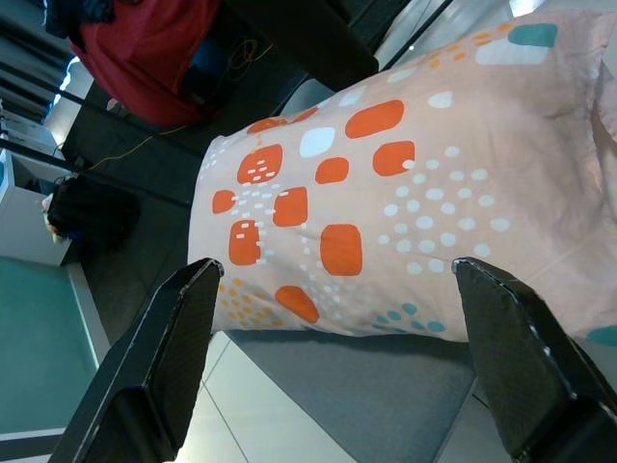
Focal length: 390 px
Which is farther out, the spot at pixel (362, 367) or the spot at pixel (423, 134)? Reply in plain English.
It's the spot at pixel (362, 367).

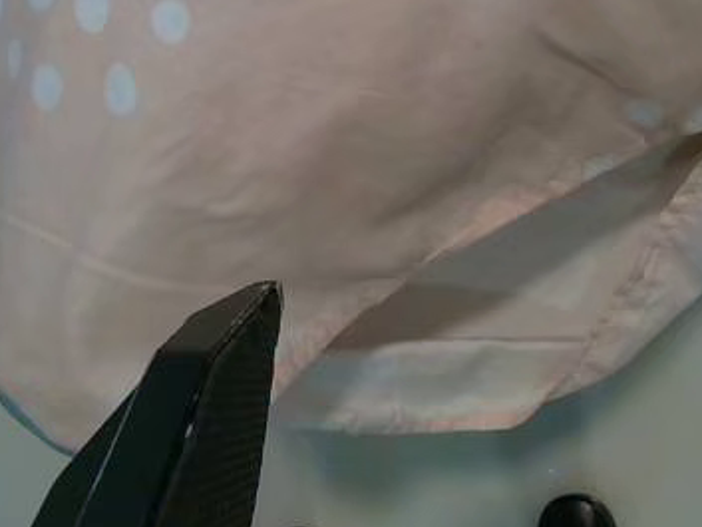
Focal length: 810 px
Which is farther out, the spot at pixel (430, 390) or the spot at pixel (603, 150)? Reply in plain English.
It's the spot at pixel (430, 390).

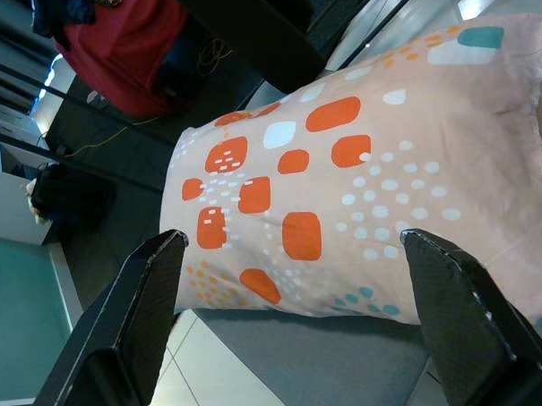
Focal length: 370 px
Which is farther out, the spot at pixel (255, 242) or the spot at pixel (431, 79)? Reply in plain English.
It's the spot at pixel (255, 242).

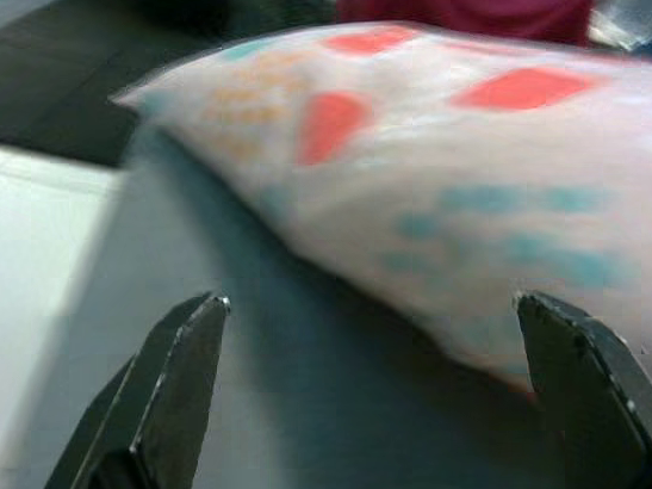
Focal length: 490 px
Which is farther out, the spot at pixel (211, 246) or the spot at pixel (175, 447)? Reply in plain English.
It's the spot at pixel (211, 246).

